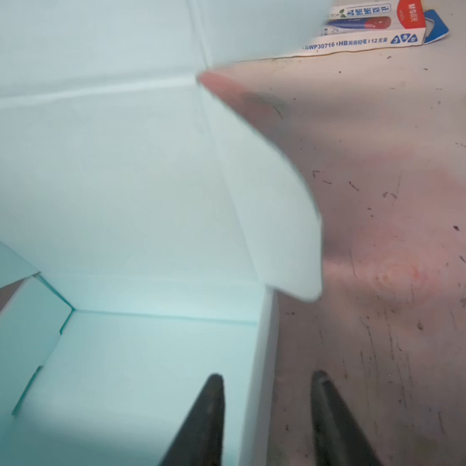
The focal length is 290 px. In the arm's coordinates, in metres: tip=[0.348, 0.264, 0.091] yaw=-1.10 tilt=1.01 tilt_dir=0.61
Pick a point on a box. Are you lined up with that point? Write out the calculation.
Box: pixel (380, 24)
Spot straight below the gripper: (291, 394)
Offset right in the picture ≈ 0.101 m
Offset up in the picture ≈ 0.278 m
Picture right, in the arm's axes = (cos(yaw), sin(yaw)) = (cos(-1.10), sin(-1.10)) = (0.454, -0.891)
Picture up, in the arm's axes = (-sin(yaw), cos(yaw)) = (0.891, 0.454)
Move = offset right × picture right + offset up × picture up = 0.101 × (0.454, -0.891) + 0.278 × (0.891, 0.454) = (0.294, 0.036) m
Target = tip + move = (0.348, 0.264) + (0.294, 0.036) = (0.642, 0.300) m
Distance to move = √(0.294² + 0.036²) = 0.296 m
Lined up (within 0.02 m)? 0.296 ≥ 0.02, so no
